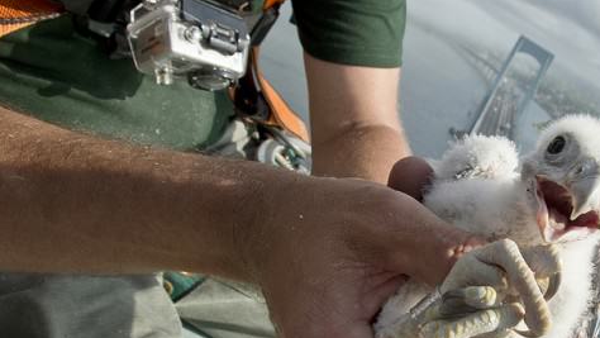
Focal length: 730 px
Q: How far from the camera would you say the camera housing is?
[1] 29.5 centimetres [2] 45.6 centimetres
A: 2
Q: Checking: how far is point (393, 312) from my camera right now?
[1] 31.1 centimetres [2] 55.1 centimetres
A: 1
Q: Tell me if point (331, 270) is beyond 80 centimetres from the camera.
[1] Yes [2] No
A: 2
